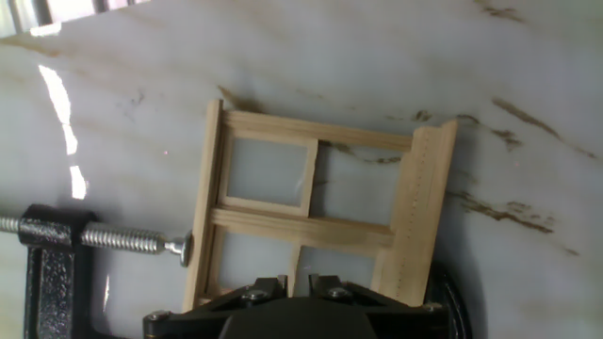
<question>What distance is the spot at (479, 160) from the camera at?
Options: 112 centimeters | 228 centimeters | 27 centimeters | 55 centimeters</question>
<answer>27 centimeters</answer>
<question>depth of the spot at (448, 299)
Options: 26 centimeters | 17 centimeters</question>
<answer>26 centimeters</answer>
<question>Next, the distance between the spot at (448, 299) and the spot at (479, 160).
Options: 2 centimeters | 4 centimeters | 1 centimeter | 9 centimeters</question>
<answer>9 centimeters</answer>
<question>The spot at (12, 44) is how far from the camera?
Options: 14 centimeters | 20 centimeters | 41 centimeters | 28 centimeters</question>
<answer>28 centimeters</answer>
<question>How far away does the spot at (120, 160) sit from the point where this was shot?
Options: 17 centimeters | 29 centimeters</question>
<answer>29 centimeters</answer>
<question>Find the depth of the spot at (470, 318).
Options: 56 centimeters | 28 centimeters | 14 centimeters</question>
<answer>28 centimeters</answer>
<question>What's the distance to the spot at (478, 257) from the camera position?
Options: 125 centimeters | 59 centimeters | 28 centimeters</question>
<answer>28 centimeters</answer>
<question>Say the depth of the spot at (446, 292).
Options: 50 centimeters | 26 centimeters | 14 centimeters | 7 centimeters</question>
<answer>26 centimeters</answer>
